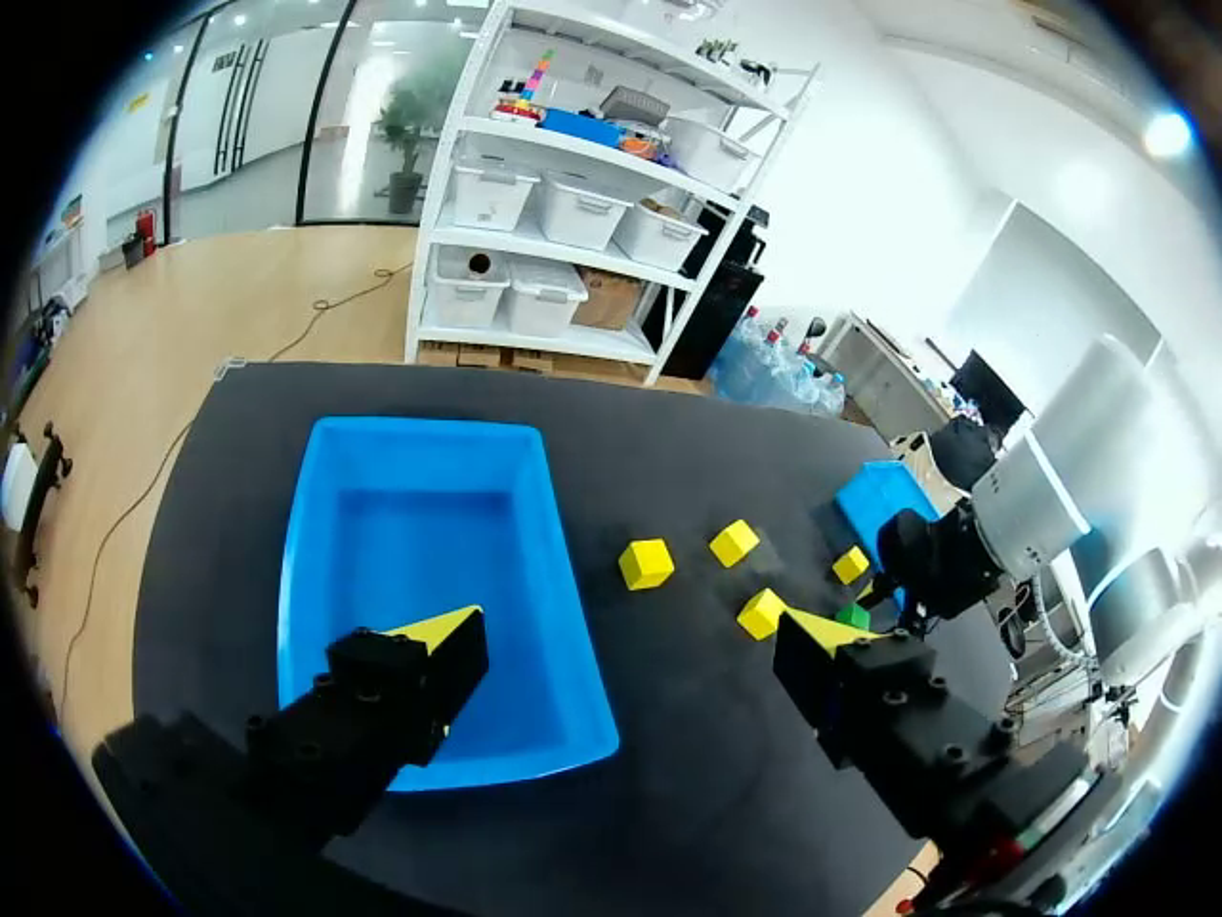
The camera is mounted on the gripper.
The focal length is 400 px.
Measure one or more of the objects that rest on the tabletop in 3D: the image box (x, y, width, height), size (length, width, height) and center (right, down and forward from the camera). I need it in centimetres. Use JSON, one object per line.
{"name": "yellow cube", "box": [619, 539, 55, 51], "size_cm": [3.3, 3.1, 2.9], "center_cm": [2.6, 8.8, 31.7]}
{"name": "yellow cube", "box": [737, 588, 50, 52], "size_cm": [3.6, 3.0, 3.2], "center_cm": [12.9, 13.9, 32.0]}
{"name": "yellow cube", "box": [710, 520, 50, 47], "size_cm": [3.0, 2.8, 3.1], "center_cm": [11.5, 8.3, 36.7]}

